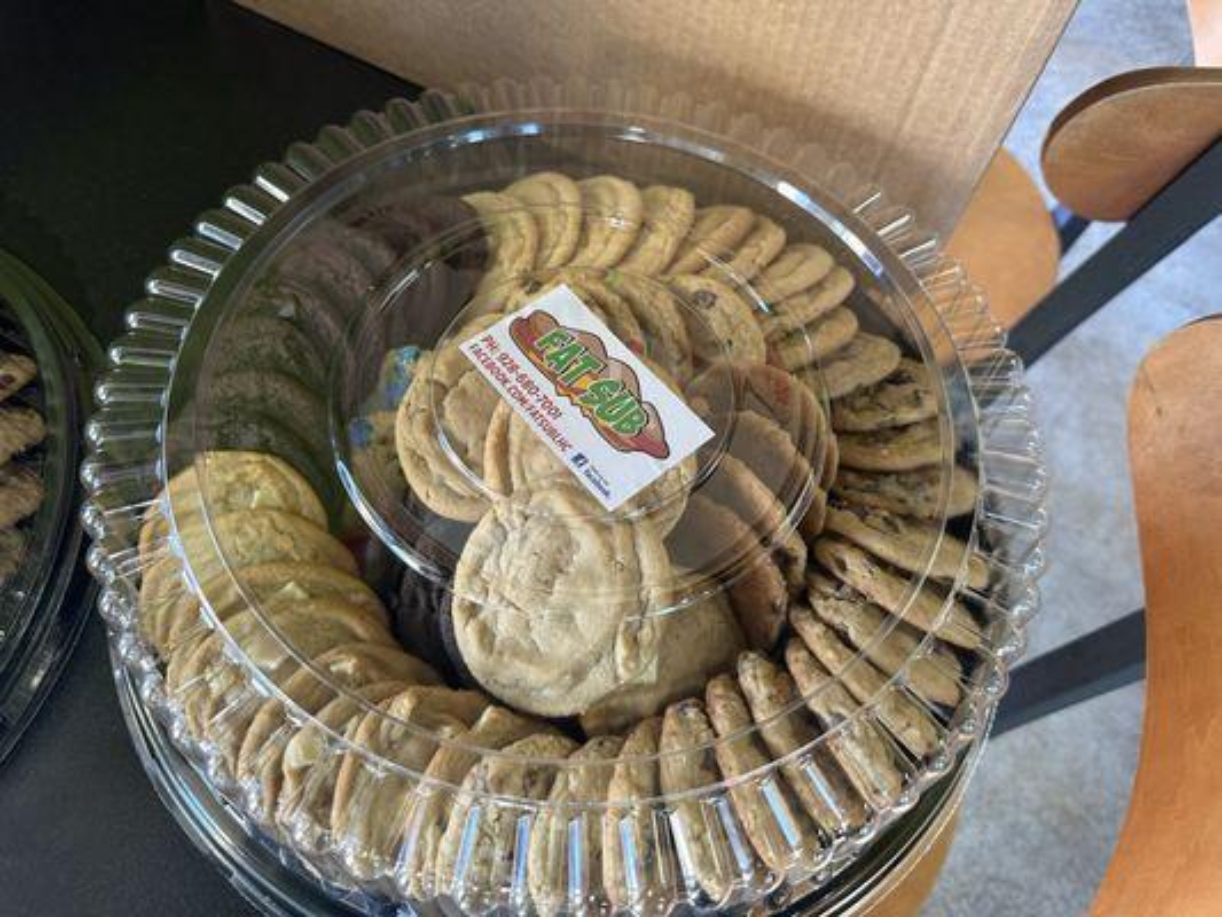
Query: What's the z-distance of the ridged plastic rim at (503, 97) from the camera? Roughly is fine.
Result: 753 millimetres
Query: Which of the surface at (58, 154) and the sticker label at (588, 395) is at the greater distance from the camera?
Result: the surface at (58, 154)
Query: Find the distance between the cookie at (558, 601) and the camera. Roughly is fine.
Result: 622 millimetres
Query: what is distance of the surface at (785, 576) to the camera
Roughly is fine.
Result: 639 millimetres
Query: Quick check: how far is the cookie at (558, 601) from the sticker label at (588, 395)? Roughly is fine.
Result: 79 millimetres
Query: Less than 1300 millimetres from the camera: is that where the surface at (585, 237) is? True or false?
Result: true
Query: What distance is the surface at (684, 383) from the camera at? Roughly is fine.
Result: 655 millimetres
